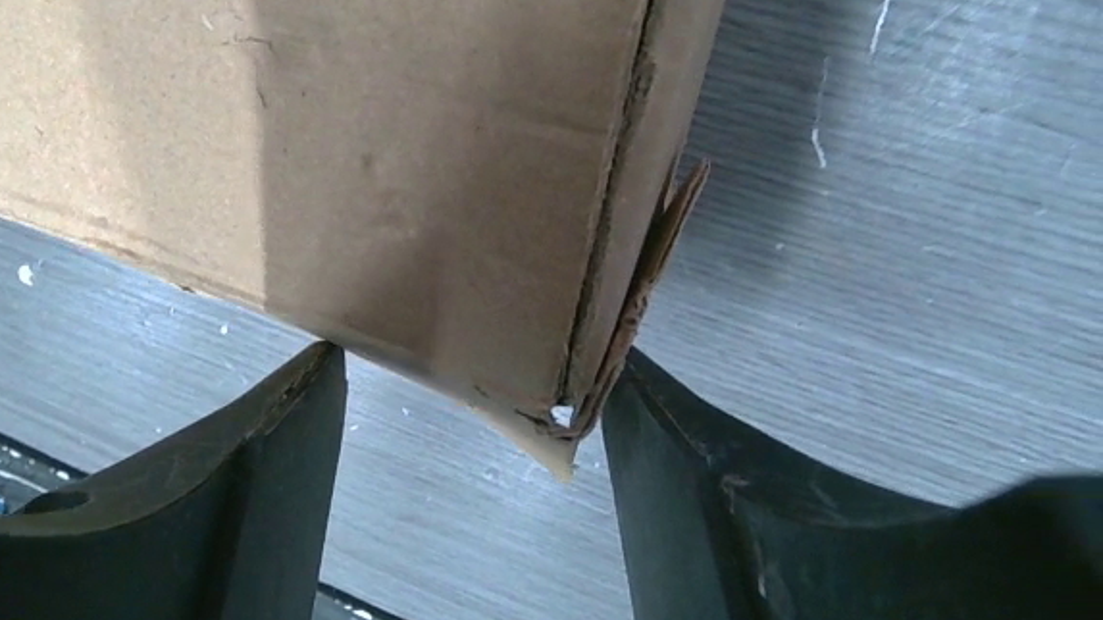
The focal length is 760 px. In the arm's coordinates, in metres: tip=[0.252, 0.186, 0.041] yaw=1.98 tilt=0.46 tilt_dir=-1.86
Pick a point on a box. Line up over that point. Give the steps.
Box: pixel (339, 58)
Where the gripper would land: (465, 351)
Offset right in the image ≈ -0.014 m
Offset up in the image ≈ 0.062 m
Image right, in the arm's axes = (cos(yaw), sin(yaw)) = (cos(1.98), sin(1.98)) = (-0.398, 0.917)
Image up, in the arm's axes = (-sin(yaw), cos(yaw)) = (-0.917, -0.398)
Move = offset right × image right + offset up × image up = -0.014 × (-0.398, 0.917) + 0.062 × (-0.917, -0.398) = (-0.051, -0.038) m
Goal = tip + move = (0.252, 0.186) + (-0.051, -0.038) = (0.201, 0.148) m
Length of the move = √((-0.051)² + (-0.038)²) = 0.064 m
Lined up to begin with (within 0.02 m)? 0.064 ≥ 0.02, so no
